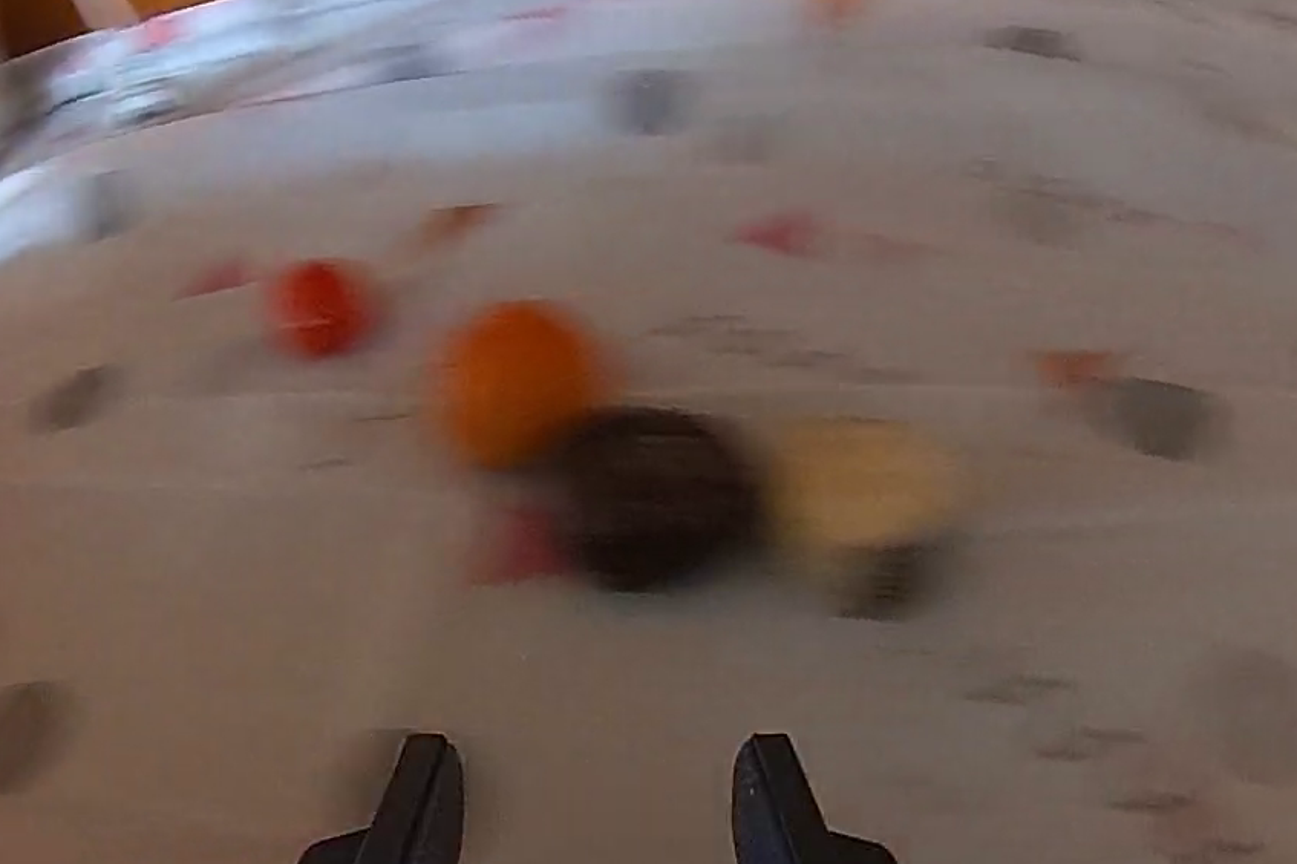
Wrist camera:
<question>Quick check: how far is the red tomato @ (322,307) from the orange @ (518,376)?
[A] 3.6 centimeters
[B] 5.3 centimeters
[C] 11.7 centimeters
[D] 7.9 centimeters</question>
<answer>[D] 7.9 centimeters</answer>
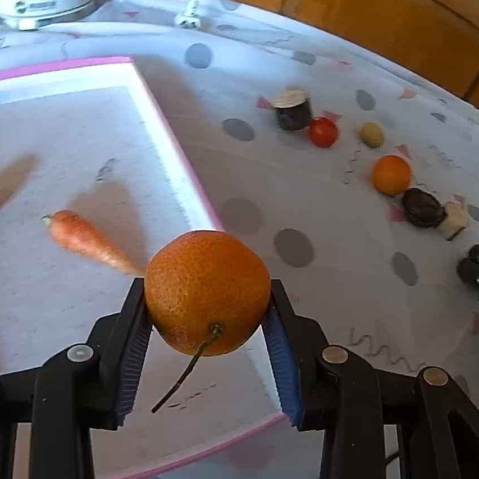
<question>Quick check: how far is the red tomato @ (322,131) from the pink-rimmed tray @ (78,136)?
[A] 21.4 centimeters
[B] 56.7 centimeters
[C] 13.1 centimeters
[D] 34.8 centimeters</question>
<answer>[A] 21.4 centimeters</answer>
